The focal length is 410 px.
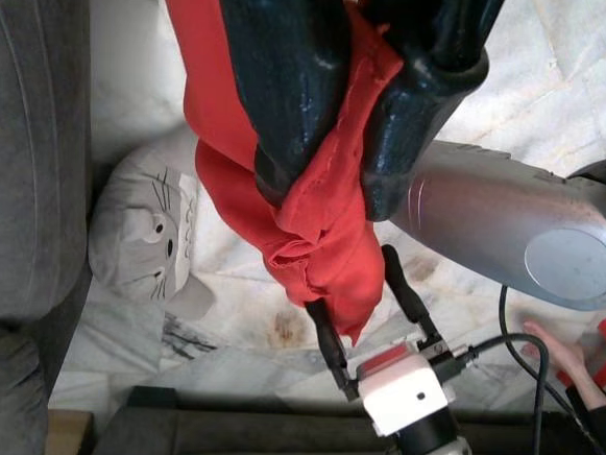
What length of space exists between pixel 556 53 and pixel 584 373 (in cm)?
91.0

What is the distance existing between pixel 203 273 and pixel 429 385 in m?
0.896

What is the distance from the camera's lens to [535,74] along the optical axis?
88.4 centimetres

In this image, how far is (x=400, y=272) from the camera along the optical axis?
0.354 metres

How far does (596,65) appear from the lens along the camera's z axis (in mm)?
885

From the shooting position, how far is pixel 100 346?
3.852 ft

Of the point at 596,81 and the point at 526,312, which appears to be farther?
the point at 526,312

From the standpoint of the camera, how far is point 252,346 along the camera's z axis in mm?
1248

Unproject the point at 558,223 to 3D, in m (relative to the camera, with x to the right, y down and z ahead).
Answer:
(0.159, -0.002, 0.250)

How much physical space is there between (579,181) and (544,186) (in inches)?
0.94

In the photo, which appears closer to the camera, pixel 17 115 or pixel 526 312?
pixel 17 115

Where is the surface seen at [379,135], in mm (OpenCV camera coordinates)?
(11, -14, 61)

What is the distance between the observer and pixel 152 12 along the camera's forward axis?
0.736m

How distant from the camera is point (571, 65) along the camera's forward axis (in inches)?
34.65

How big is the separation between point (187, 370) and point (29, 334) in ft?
2.552

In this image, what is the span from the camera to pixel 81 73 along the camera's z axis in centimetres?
52.9

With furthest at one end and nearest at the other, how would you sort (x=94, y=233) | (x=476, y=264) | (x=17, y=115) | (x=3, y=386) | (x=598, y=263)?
(x=94, y=233) > (x=3, y=386) > (x=17, y=115) > (x=476, y=264) > (x=598, y=263)

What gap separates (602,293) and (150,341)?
1.157 meters

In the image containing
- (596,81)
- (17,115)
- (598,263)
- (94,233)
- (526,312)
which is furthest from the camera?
(526,312)

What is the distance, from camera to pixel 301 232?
8.0 cm

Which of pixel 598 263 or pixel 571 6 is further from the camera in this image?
pixel 571 6

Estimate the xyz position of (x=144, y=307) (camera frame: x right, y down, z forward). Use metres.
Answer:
(-0.420, 0.212, 1.109)

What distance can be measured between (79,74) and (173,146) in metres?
0.300
